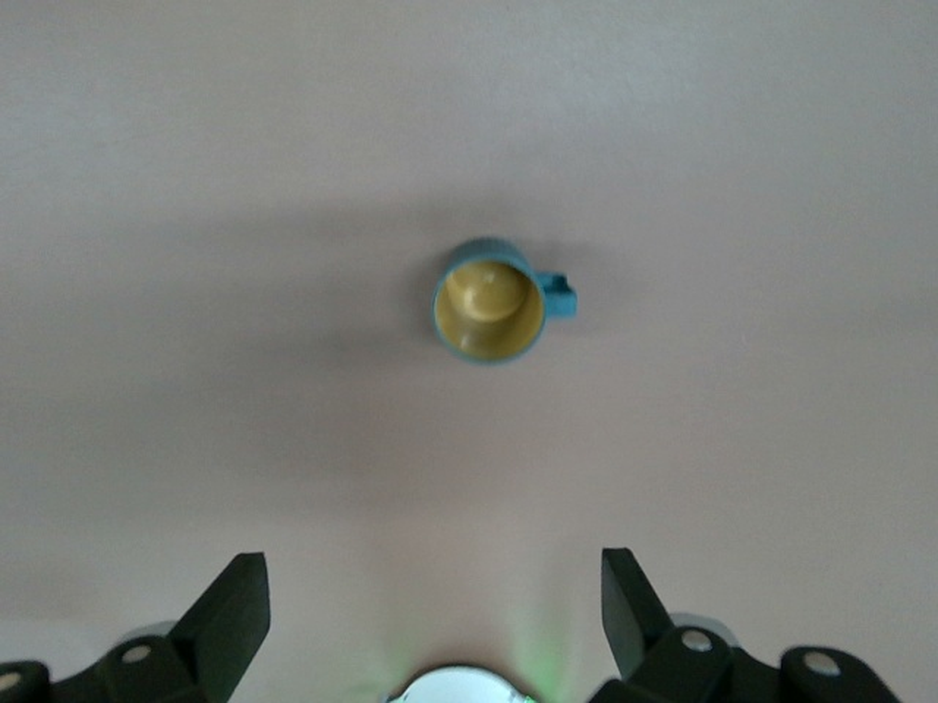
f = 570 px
In the camera view, which side of the handle, right or left, faces toward the gripper?
left
When packing items in order from the camera's right side to its left side, would the gripper be packed before the handle?
no
